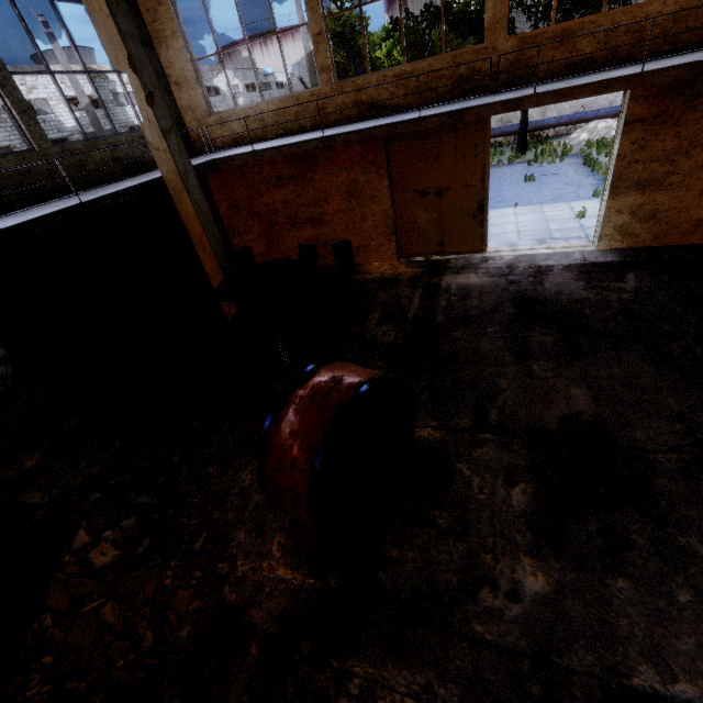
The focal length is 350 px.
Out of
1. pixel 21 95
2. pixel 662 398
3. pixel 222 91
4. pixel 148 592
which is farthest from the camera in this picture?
pixel 222 91

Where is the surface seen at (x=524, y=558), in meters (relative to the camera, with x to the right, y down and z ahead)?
(1.99, 2.38, 4.04)

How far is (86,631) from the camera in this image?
13.6 ft

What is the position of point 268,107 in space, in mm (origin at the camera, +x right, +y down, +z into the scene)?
(-2363, -6964, 10016)

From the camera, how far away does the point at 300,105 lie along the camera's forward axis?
32.0ft

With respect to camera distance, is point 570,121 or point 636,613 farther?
point 570,121

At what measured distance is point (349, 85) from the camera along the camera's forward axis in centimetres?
912

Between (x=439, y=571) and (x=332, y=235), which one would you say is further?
(x=332, y=235)

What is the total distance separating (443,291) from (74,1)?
36.1 ft

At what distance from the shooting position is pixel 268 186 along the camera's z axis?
11.4 metres

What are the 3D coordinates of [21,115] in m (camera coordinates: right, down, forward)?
(-6.74, -4.81, 7.18)

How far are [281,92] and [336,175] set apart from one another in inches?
2336

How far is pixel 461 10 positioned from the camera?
57.0ft

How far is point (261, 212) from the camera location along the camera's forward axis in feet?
39.6

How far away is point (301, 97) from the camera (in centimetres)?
962

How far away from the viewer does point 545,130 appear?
26250 millimetres

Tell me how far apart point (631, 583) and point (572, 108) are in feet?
104

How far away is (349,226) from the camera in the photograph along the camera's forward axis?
37.6 feet

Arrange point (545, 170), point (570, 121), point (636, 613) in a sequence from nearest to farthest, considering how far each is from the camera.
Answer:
point (636, 613), point (545, 170), point (570, 121)

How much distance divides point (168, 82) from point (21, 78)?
26.2 meters

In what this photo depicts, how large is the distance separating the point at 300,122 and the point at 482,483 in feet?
34.0

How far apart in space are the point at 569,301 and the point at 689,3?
5.86 meters

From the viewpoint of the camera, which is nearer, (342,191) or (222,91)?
(342,191)
